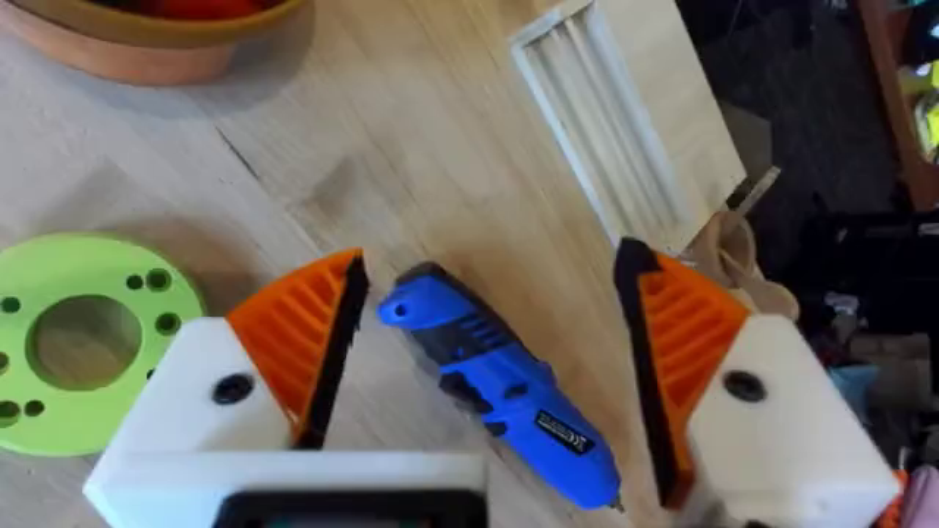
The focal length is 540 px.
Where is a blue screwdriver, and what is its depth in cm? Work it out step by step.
Position in the image: (499, 387)
Endpoints: (479, 420), (541, 359)
Size in the image = √((541 − 479)² + (420 − 359)²) = 87 px
Actual size ≈ 5.0 cm
Depth = focal length × actual size / size in the image = 540 × 5.0 / 87 = 31.0 cm
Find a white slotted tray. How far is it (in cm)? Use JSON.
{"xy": [602, 118], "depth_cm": 37.6}
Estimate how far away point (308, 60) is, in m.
0.294
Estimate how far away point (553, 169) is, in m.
0.385
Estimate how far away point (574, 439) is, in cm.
31.3
